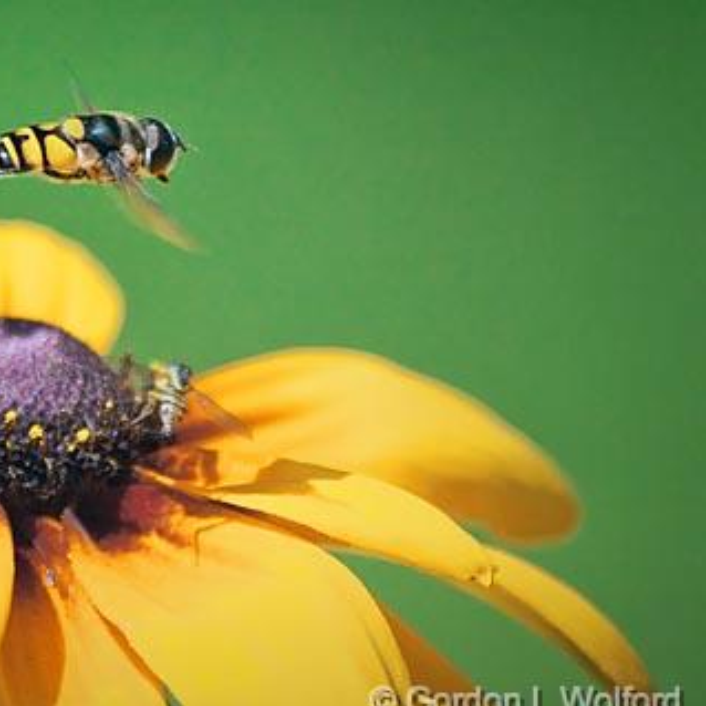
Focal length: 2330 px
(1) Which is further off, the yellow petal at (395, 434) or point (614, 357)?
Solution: Point (614, 357)
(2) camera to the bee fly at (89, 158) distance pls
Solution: 11.0 cm
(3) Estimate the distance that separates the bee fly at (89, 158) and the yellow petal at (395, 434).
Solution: 2.6 cm
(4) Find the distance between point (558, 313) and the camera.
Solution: 15.3 cm
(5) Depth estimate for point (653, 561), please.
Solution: 15.2 cm
